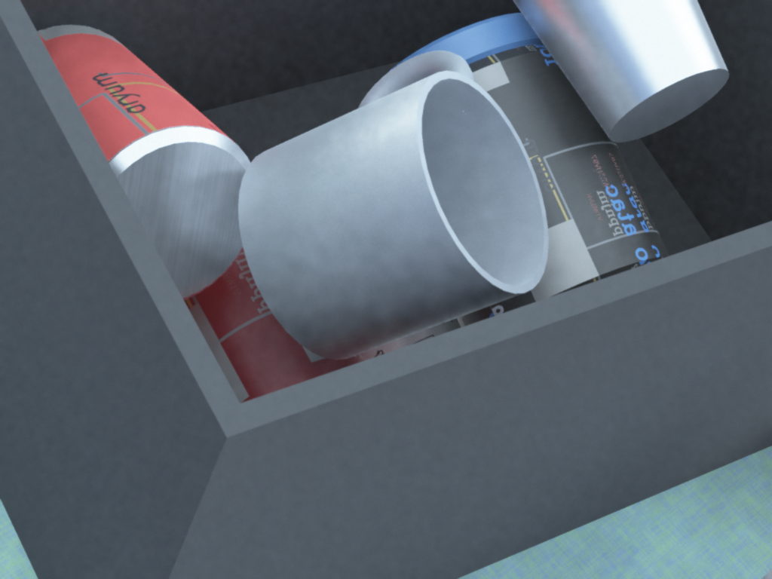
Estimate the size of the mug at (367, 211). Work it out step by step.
Actual size ≈ 11.4 cm
Opposite edges: (246, 257), (526, 153)
Size in the image = sqrt((526 - 246)^2 + (257 - 153)^2) = 299 px
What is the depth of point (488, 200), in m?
0.694
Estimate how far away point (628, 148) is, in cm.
90.7
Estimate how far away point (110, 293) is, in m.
0.545
